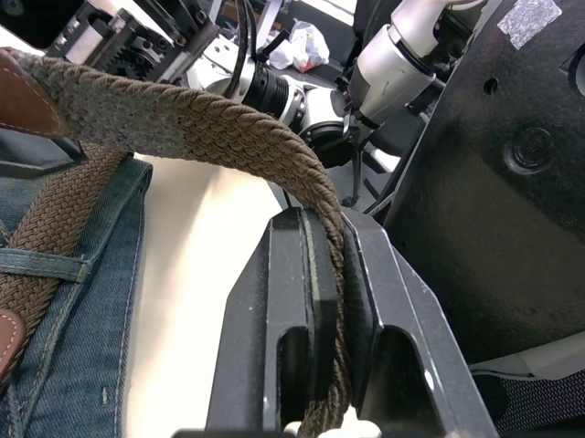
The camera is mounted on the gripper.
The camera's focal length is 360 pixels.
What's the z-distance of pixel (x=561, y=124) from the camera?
around 0.208 m
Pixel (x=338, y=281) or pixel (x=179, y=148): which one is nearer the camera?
pixel (x=338, y=281)
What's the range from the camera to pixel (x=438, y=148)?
around 0.288 m
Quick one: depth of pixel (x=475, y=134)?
around 0.254 m
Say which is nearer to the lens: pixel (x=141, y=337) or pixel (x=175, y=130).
pixel (x=175, y=130)
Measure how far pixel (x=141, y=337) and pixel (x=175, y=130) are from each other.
around 0.171 m
